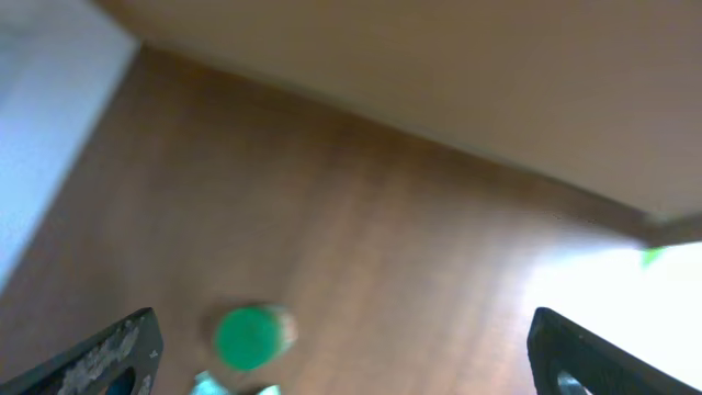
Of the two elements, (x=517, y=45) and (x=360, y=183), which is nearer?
(x=517, y=45)

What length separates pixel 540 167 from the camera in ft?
1.452

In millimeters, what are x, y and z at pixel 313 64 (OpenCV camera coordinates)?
(-43, -163, 440)

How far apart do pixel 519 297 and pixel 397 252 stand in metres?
0.156

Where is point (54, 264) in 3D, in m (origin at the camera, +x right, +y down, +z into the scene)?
(-0.446, 0.104, 0.535)

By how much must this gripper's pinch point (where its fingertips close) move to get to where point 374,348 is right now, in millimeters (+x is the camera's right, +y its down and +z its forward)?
(34, 155, 347)

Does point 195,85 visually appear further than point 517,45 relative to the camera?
Yes

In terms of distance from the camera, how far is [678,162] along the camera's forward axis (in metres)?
0.327

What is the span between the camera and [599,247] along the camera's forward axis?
1.413ft

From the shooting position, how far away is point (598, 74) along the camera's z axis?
0.270m

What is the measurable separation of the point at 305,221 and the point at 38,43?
1.416 feet

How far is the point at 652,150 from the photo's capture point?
12.88 inches

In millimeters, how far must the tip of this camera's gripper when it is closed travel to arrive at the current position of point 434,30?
279

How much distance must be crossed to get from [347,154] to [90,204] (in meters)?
0.409

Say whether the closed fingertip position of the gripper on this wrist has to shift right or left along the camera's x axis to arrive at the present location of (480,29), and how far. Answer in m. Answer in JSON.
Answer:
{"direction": "right", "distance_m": 0.105}

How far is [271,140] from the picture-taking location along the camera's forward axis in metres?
0.526

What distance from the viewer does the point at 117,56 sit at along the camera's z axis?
58.2 centimetres

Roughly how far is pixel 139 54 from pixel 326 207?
428 mm

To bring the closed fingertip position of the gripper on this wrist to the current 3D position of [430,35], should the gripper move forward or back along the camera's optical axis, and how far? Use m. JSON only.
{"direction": "forward", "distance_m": 0.213}

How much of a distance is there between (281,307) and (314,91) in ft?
0.991

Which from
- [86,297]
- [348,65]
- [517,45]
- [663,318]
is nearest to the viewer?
[517,45]

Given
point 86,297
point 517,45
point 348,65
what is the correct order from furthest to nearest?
1. point 86,297
2. point 348,65
3. point 517,45

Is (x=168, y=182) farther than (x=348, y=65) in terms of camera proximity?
Yes

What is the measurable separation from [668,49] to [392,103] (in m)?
0.266

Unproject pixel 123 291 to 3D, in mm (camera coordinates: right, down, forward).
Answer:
(-323, 137, 508)

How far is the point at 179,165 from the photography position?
1.774 ft

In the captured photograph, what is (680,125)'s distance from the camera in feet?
0.934
